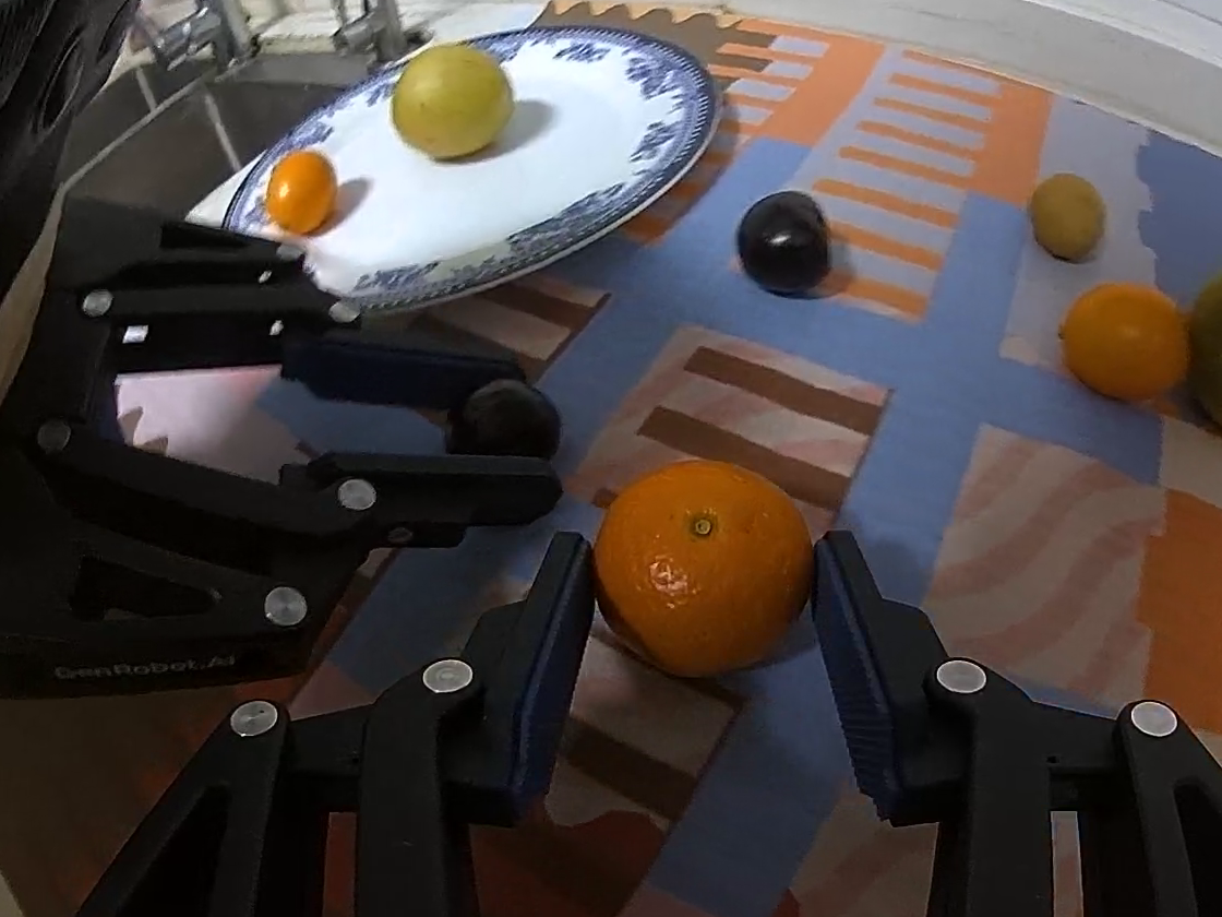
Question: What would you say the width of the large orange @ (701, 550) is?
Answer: approximately 3.7 cm

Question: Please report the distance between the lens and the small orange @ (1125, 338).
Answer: approximately 14.8 cm

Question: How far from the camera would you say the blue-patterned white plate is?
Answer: approximately 26.4 cm

